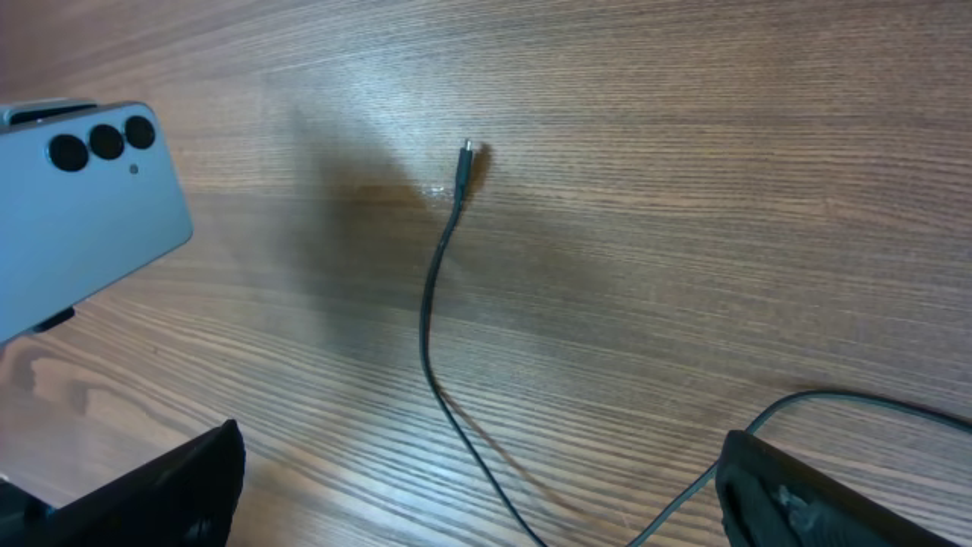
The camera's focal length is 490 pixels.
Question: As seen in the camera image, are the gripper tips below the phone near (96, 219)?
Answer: Yes

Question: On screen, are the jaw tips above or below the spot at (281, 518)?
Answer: Above

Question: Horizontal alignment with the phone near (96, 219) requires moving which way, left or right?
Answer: Left

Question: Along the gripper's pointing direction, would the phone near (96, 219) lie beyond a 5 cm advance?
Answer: Yes

